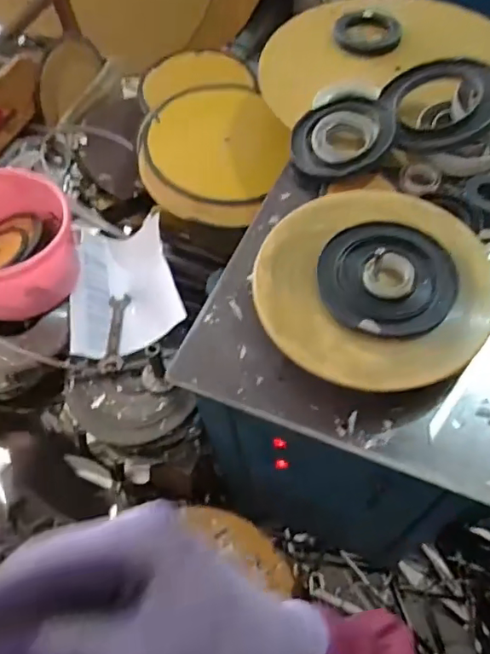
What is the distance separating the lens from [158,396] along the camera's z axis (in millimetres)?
876

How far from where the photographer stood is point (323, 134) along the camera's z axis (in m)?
0.84

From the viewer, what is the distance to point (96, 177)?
1.19 m

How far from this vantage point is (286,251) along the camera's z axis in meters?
0.68

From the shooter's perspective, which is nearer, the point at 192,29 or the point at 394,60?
the point at 394,60

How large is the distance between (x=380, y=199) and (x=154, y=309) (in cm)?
44.8

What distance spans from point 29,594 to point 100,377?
0.72m

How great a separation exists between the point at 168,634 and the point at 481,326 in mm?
534

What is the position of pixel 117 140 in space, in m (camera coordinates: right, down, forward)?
(-0.283, -0.416, 1.267)

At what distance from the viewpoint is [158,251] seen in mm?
1020

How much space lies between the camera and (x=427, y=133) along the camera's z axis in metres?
0.85

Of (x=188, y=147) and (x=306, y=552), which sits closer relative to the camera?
(x=188, y=147)

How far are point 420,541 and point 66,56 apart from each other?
132.5cm

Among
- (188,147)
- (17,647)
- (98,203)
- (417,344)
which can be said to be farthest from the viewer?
(98,203)

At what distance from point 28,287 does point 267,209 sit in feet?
1.25

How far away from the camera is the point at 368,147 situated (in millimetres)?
821

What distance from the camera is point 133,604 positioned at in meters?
0.20

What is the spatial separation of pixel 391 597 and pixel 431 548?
0.14 metres

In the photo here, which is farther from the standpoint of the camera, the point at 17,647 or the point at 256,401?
the point at 256,401

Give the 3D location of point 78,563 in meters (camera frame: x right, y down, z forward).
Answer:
(-0.061, 0.087, 0.200)

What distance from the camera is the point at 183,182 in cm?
108.5

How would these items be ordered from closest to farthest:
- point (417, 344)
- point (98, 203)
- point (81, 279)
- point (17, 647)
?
point (17, 647) < point (417, 344) < point (81, 279) < point (98, 203)

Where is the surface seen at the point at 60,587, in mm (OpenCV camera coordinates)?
(-66, 94, 194)
